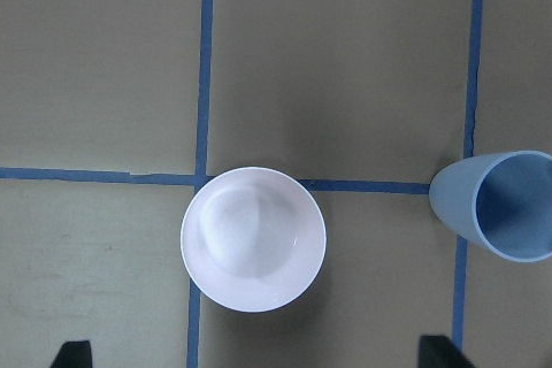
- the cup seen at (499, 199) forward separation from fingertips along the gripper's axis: 29.9 cm
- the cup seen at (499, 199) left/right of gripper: Right
